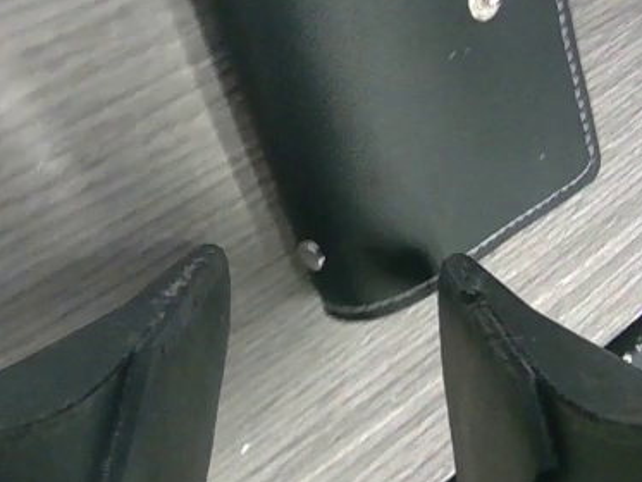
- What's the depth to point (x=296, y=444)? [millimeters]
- ~174mm.
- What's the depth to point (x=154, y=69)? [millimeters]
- ~137mm.
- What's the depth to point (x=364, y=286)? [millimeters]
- ~151mm.
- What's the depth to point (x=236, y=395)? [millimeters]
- ~163mm.
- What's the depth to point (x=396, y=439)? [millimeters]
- ~190mm.
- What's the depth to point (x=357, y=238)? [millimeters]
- ~147mm.
